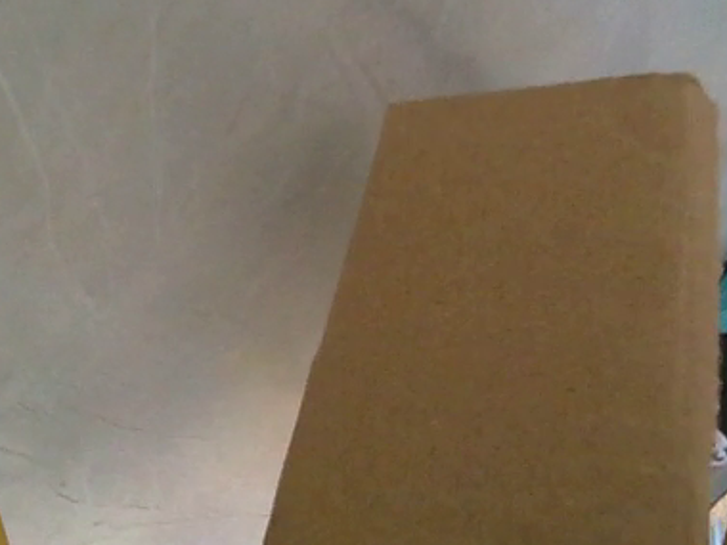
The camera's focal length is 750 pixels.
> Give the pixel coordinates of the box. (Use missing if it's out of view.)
<523, 414>
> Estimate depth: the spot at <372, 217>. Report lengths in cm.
Roughly 11 cm.
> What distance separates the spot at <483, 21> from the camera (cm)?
I'd estimate 15 cm.
